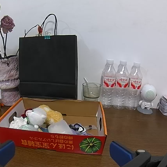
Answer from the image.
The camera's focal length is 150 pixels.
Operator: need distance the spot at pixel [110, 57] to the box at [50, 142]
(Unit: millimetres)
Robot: ~469 millimetres
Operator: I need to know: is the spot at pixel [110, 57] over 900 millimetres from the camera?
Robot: No
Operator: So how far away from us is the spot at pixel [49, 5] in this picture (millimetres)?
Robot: ~613 millimetres
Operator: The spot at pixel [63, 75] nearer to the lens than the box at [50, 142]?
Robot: No
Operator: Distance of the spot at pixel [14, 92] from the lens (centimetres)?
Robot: ~64.7 centimetres
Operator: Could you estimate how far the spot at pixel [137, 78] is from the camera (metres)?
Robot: ~0.630 metres
